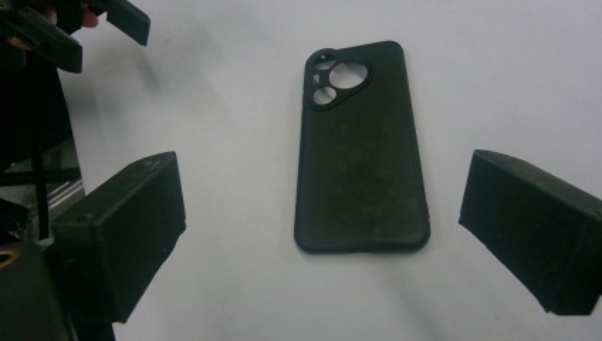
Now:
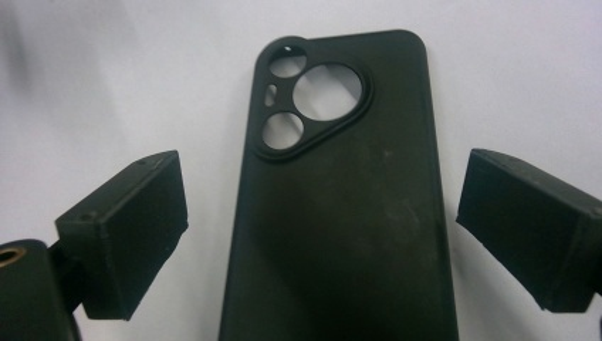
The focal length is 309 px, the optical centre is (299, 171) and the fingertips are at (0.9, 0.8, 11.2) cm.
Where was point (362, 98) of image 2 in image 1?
[367, 76]
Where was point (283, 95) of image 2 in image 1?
[323, 78]
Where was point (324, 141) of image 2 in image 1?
[346, 99]
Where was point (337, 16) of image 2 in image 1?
[351, 37]
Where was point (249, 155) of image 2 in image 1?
[305, 109]
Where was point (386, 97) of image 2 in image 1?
[380, 74]
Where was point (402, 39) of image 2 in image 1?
[389, 44]
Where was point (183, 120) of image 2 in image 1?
[262, 100]
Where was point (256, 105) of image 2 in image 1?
[308, 85]
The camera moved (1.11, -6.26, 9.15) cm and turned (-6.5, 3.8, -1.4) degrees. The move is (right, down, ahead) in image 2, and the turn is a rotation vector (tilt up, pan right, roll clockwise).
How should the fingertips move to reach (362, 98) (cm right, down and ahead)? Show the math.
Match in image 1: (367, 76)
Lens distortion: small
Without the rotation = (367, 76) rotated by (6.5, -3.8, 1.4) degrees = (351, 39)
Parallax in y = 39 - 98 = -59 px
Pixels from centre = 39 - 171 = -132 px
Depth = (focal length * move down - pixels from centre * move ahead) / parallax = (309 * (-6.26) - (-132) * 9.15) / (-59) = (-1934.34 - (-1207.8)) / (-59) = -726.54 / (-59) = 12.3 cm
Right of the camera = (x - centre x) * depth / focal length = (362 - 299) * 12.3 / 309 = 2.5 cm
Down from the camera = (y - centre y) * depth / focal length = (98 - 171) * 12.3 / 309 = -2.9 cm
From the fingertips = (right, down, depth) - fingertips = (2.5, -2.9, 12.3) - (0.9, 0.8, 11.2) = (1.6, -3.7, 1.1) cm
Between the fingers? no
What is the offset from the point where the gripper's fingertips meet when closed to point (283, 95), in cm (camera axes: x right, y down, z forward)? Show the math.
Match in image 1: (323, 78)
Lens distortion: small
Without the rotation = (323, 78) rotated by (6.5, -3.8, 1.4) degrees = (306, 39)
Parallax in y = 39 - 95 = -56 px
Pixels from centre = 39 - 171 = -132 px
Depth = (focal length * move down - pixels from centre * move ahead) / parallax = (309 * (-6.26) - (-132) * 9.15) / (-56) = (-1934.34 - (-1207.8)) / (-56) = -726.54 / (-56) = 13.0 cm
Right of the camera = (x - centre x) * depth / focal length = (283 - 299) * 13.0 / 309 = -0.7 cm
Down from the camera = (y - centre y) * depth / focal length = (95 - 171) * 13.0 / 309 = -3.2 cm
From the fingertips = (right, down, depth) - fingertips = (-0.7, -3.2, 13.0) - (0.9, 0.8, 11.2) = (-1.6, -4.0, 1.8) cm
Between the fingers? no
